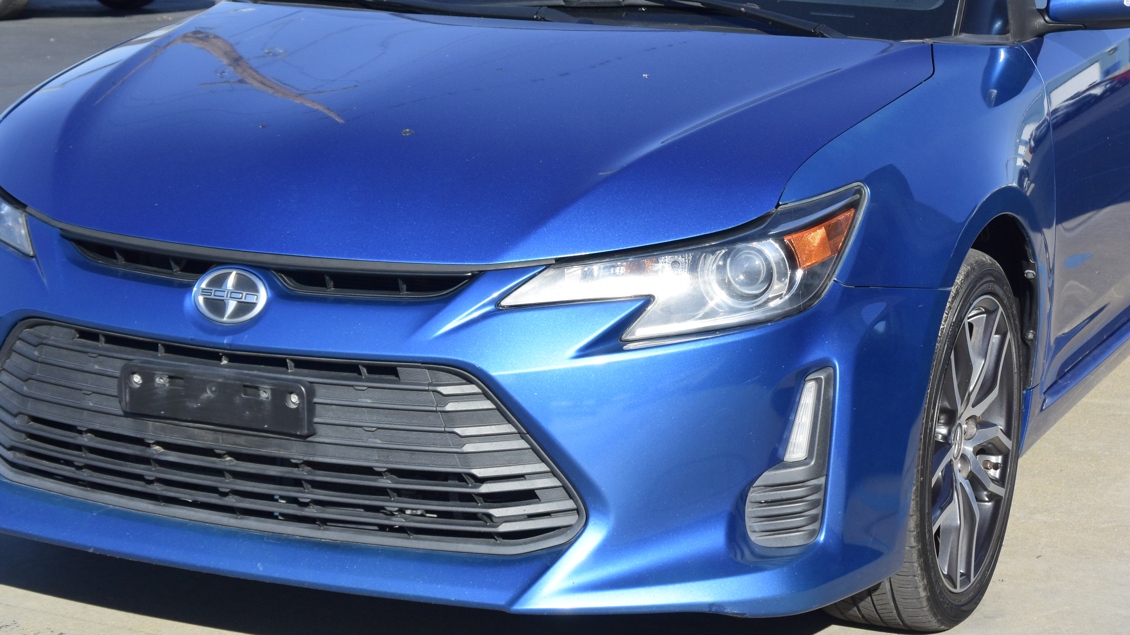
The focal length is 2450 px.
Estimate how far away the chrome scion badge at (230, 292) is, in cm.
357.6
